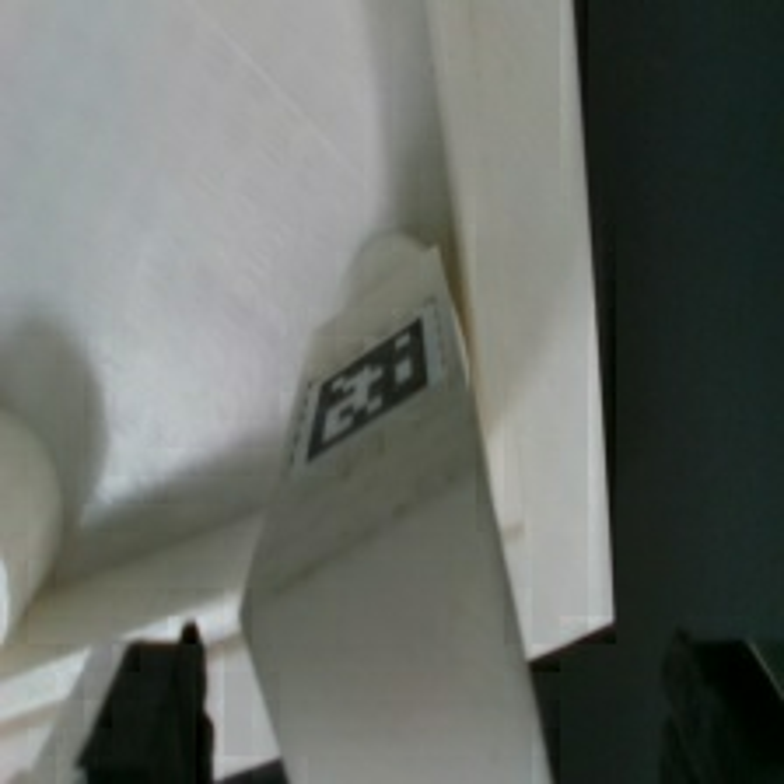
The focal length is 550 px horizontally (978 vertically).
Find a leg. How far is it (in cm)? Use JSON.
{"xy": [379, 561], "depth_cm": 6.4}
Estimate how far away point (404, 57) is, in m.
0.14
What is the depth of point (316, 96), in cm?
13.7
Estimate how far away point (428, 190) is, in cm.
14.1
